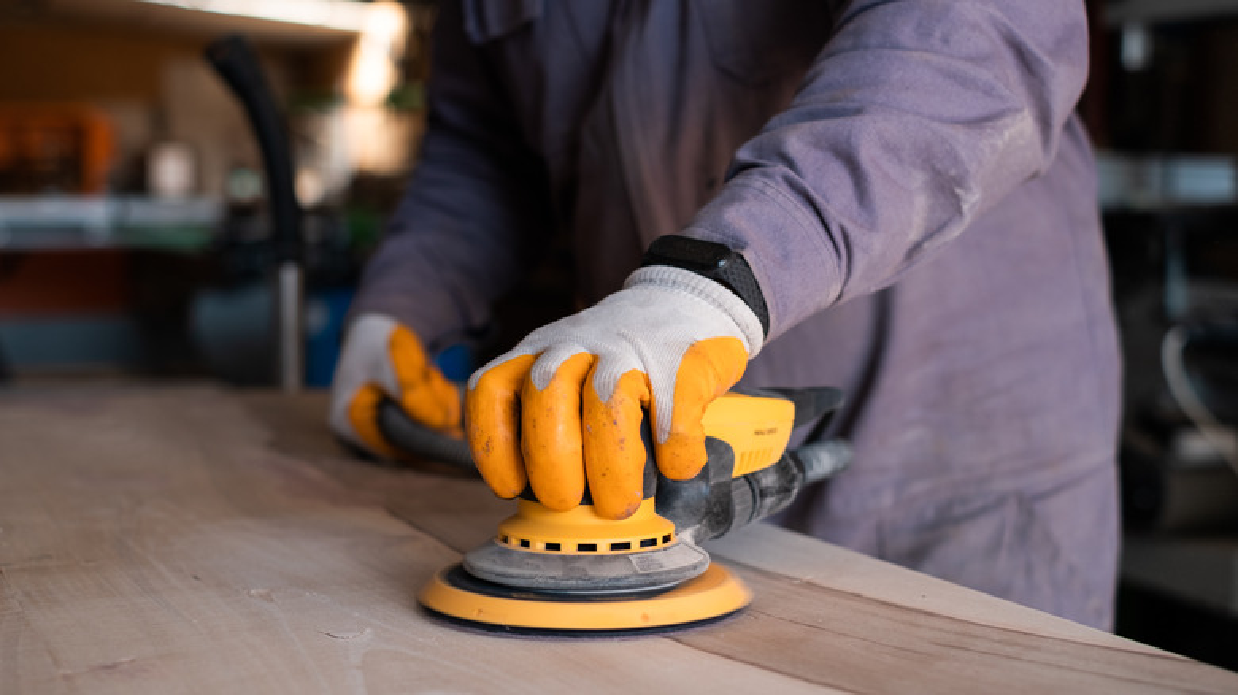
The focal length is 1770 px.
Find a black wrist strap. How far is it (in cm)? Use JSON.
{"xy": [711, 268], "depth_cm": 83.0}
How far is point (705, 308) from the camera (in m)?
0.823
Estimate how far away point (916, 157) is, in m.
0.893
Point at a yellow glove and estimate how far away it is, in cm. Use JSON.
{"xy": [608, 392], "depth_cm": 78.0}
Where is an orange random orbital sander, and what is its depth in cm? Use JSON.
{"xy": [643, 543], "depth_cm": 82.9}
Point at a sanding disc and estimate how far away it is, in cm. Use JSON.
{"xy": [583, 608], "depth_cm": 80.5}
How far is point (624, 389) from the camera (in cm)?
77.9
